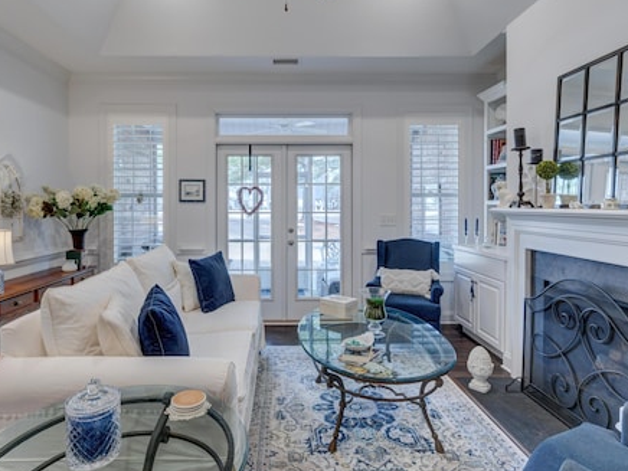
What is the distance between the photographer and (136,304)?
2.10 metres

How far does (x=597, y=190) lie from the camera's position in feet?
8.23

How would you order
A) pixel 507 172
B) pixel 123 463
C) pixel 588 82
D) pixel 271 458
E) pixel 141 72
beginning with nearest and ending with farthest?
pixel 123 463
pixel 271 458
pixel 588 82
pixel 507 172
pixel 141 72

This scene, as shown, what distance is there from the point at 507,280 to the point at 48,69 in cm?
487

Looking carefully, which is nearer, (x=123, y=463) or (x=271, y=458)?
(x=123, y=463)

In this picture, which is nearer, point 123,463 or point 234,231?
point 123,463

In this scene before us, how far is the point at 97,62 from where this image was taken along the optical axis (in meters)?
3.77

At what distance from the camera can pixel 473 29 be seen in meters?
3.55

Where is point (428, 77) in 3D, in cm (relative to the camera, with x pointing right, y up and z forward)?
(129, 182, 432)

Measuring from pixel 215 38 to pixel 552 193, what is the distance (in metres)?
3.25

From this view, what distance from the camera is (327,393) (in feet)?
9.14

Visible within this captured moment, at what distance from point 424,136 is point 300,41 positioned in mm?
1786

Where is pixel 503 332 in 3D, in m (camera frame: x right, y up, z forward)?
(1.63, -0.83, 3.43)

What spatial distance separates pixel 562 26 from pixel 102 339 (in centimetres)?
353

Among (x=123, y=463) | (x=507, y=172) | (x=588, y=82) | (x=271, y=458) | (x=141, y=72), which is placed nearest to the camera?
(x=123, y=463)

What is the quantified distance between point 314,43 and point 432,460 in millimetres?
3503

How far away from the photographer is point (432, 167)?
4453 millimetres

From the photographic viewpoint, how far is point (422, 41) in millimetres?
3697

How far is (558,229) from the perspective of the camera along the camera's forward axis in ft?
8.52

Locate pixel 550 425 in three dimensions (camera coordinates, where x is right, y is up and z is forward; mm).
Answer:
(1449, -1163, 2480)

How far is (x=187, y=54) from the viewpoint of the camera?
3.62 m

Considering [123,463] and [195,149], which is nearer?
[123,463]

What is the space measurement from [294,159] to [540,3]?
8.48 ft
